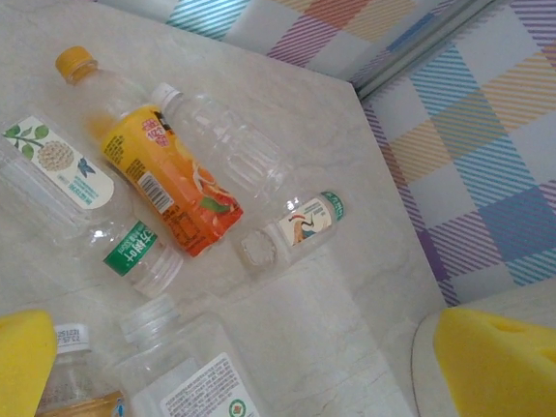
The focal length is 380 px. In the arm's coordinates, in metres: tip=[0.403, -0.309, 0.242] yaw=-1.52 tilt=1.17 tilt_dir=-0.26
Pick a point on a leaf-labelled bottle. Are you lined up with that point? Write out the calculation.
Leaf-labelled bottle: pixel (62, 185)
Going straight down, the gripper lands at: (61, 396)
Offset right in the picture: about -0.033 m
Offset up in the picture: about 0.119 m
Picture right, in the arm's axes = (cos(yaw), sin(yaw)) = (cos(-1.52), sin(-1.52)) = (0.051, -0.999)
Picture up, in the arm's axes = (-sin(yaw), cos(yaw)) = (0.999, 0.051)
Move = offset right * picture right + offset up * picture up = -0.033 * (0.051, -0.999) + 0.119 * (0.999, 0.051) = (0.117, 0.039) m
Target = tip + move = (0.403, -0.309) + (0.117, 0.039) = (0.520, -0.270) m
Length of the move = sqrt(0.117^2 + 0.039^2) = 0.123 m
Lined up (within 0.02 m)? 0.123 >= 0.02, so no
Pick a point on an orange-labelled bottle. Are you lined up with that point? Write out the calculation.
Orange-labelled bottle: pixel (169, 185)
Going straight down, the gripper lands at: (61, 396)
Offset right in the picture: about 0.043 m
Offset up in the picture: about 0.153 m
Picture right, in the arm's axes = (cos(yaw), sin(yaw)) = (cos(-1.52), sin(-1.52)) = (0.051, -0.999)
Picture up, in the arm's axes = (-sin(yaw), cos(yaw)) = (0.999, 0.051)
Move = offset right * picture right + offset up * picture up = 0.043 * (0.051, -0.999) + 0.153 * (0.999, 0.051) = (0.155, -0.035) m
Target = tip + move = (0.403, -0.309) + (0.155, -0.035) = (0.558, -0.344) m
Length of the move = sqrt(0.155^2 + (-0.035)^2) = 0.159 m
Lined up (within 0.02 m)? 0.159 >= 0.02, so no
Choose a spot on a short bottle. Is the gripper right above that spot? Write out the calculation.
Short bottle: pixel (295, 229)
Going straight down, the gripper lands at: (61, 396)
Offset right in the picture: about 0.169 m
Offset up in the picture: about 0.148 m
Picture right, in the arm's axes = (cos(yaw), sin(yaw)) = (cos(-1.52), sin(-1.52)) = (0.051, -0.999)
Picture up, in the arm's axes = (-sin(yaw), cos(yaw)) = (0.999, 0.051)
Move = offset right * picture right + offset up * picture up = 0.169 * (0.051, -0.999) + 0.148 * (0.999, 0.051) = (0.156, -0.161) m
Target = tip + move = (0.403, -0.309) + (0.156, -0.161) = (0.559, -0.470) m
Length of the move = sqrt(0.156^2 + (-0.161)^2) = 0.224 m
Lined up (within 0.02 m)? 0.224 >= 0.02, so no
